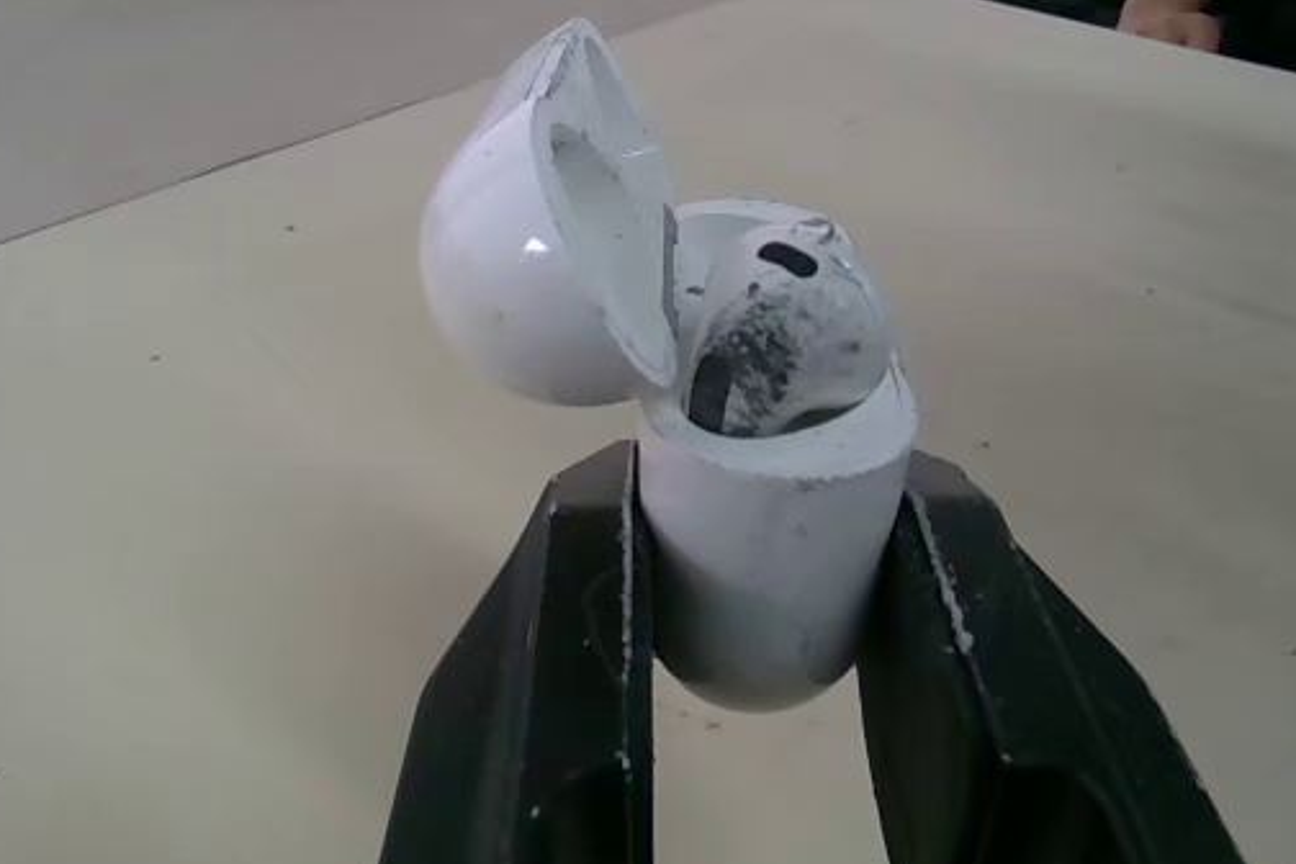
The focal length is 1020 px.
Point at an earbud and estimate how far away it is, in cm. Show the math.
Location: (793, 345)
Endpoints: (789, 225), (789, 430)
Size in pixels = 430 − 225 = 205 px
Real size ≈ 1.5 cm
Depth = focal length × real size ÷ size in pixels = 1020 × 1.5 ÷ 205 = 7.5 cm
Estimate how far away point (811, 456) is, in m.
0.067
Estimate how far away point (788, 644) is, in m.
0.076
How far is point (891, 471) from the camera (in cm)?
7.0
